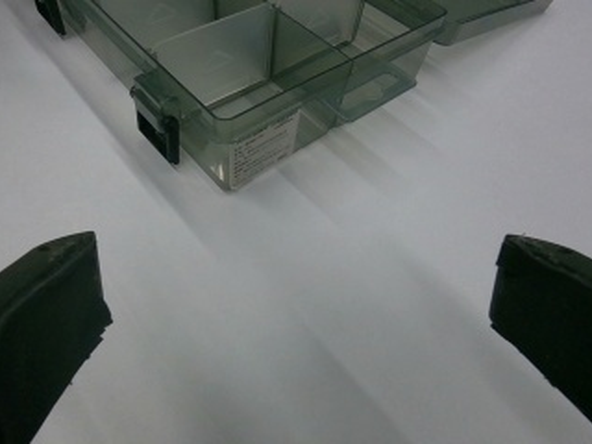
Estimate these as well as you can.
[INFO] the white table sheet at pixel <315, 306> depth from viewpoint: 5.7 inches
[INFO] depth at point <470, 287>: 6.2 inches
[INFO] point <197, 24> observed depth: 8.3 inches
[INFO] point <234, 235> range from camera: 6.2 inches
[INFO] point-to-point distance point <234, 235>–the white table sheet at pixel <315, 306>: 1.6 inches
[INFO] point <317, 400> distance to camera: 5.1 inches
[INFO] distance from point <110, 232> to point <317, 400>: 3.9 inches
[INFO] point <213, 69> depth from viewpoint: 7.0 inches
